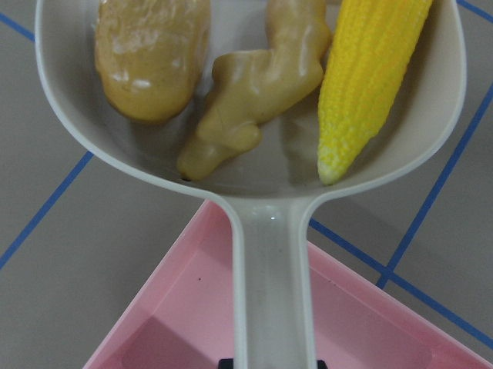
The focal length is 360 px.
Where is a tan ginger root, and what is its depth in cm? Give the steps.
Location: (259, 84)
Edge pixels: (219, 57), (280, 113)
Span in pixels = √((280 − 219)² + (113 − 57)²) = 83 px
True span ≈ 4.3 cm
Distance from the camera = focal length × true span ÷ span in pixels = 360 × 4.3 ÷ 83 = 18.7 cm
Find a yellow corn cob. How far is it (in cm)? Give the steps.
Location: (377, 31)
Edge pixels: (325, 74), (394, 97)
Span in pixels = √((394 − 325)² + (97 − 74)²) = 73 px
True span ≈ 3.7 cm
Distance from the camera = focal length × true span ÷ span in pixels = 360 × 3.7 ÷ 73 = 18.2 cm
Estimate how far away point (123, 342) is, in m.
0.378
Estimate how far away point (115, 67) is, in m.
0.163
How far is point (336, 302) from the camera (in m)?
0.428
